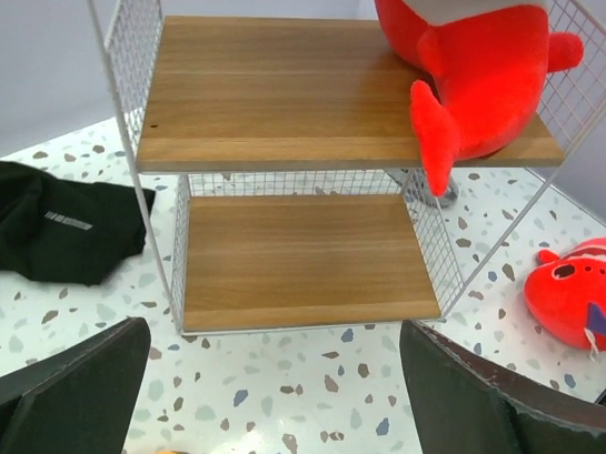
To reach the red fish-like toy @ <585, 293>, the hand has to go right.
Seen from the wrist camera, the matching orange toy @ <484, 42> is offset from the fingertips by 5.0 inches to the right.
Measured along the approach axis, the fingertips are short of the red fish-like toy @ <585, 293> by 7.4 inches.
